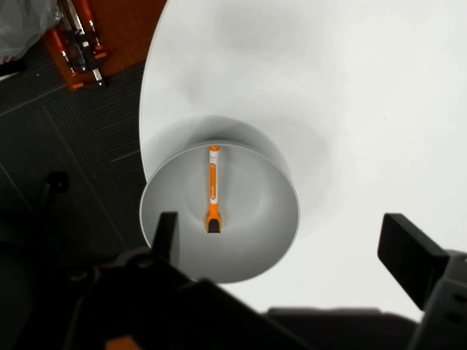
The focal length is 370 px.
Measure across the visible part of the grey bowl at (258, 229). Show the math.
Actual size ≈ 16.7 cm
Edge pixels: (164, 164), (278, 260)
Size in pixels = √((278 - 164)² + (260 - 164)²) = 149 px
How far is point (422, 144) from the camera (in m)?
0.42
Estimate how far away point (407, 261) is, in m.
0.14
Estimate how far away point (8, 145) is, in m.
1.22
